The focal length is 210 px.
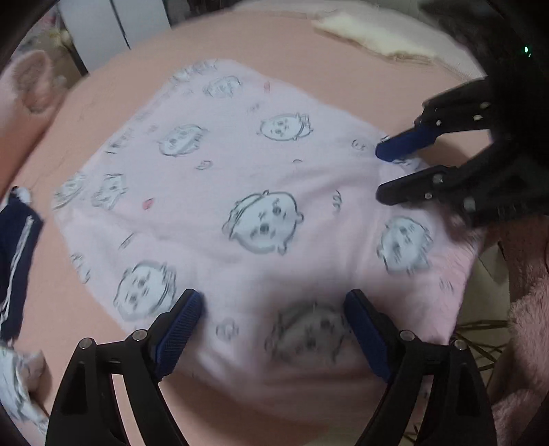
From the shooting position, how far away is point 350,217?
0.128 metres

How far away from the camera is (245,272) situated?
0.119 metres

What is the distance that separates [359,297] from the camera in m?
0.102

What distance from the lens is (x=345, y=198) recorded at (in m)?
0.132

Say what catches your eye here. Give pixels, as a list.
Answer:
- peach bed sheet [292, 38]

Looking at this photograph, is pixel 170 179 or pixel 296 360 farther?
pixel 170 179

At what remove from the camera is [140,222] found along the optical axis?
133mm

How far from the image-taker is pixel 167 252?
12.5cm

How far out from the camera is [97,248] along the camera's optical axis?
126mm

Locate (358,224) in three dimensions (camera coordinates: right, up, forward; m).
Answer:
(0.055, 0.004, 0.126)

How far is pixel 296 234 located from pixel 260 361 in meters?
0.078

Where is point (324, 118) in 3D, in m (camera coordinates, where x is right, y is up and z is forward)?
(0.045, 0.095, 0.157)

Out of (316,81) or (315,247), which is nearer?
(315,247)

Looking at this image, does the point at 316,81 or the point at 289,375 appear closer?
the point at 289,375

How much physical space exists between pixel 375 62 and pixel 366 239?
261 millimetres

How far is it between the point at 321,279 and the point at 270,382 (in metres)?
0.068

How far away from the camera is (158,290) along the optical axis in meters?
0.117

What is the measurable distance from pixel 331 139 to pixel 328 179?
41mm
